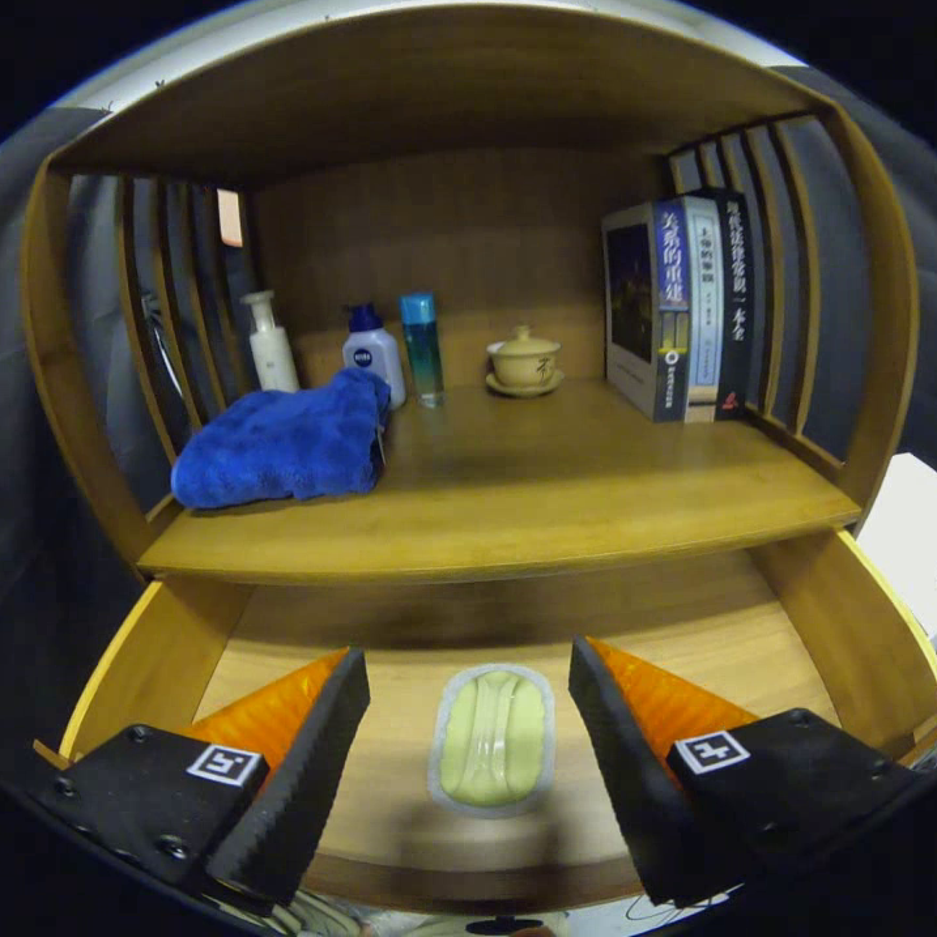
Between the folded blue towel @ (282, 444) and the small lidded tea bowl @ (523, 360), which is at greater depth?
The small lidded tea bowl.
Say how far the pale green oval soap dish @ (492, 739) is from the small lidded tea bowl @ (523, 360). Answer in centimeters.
39.5 centimeters.
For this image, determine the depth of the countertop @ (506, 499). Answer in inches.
11.2 inches.
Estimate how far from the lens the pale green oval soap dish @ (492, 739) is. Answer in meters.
0.226 meters.
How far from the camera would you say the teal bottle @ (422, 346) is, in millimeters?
436 millimeters.
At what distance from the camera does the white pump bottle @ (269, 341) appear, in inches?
16.3 inches.
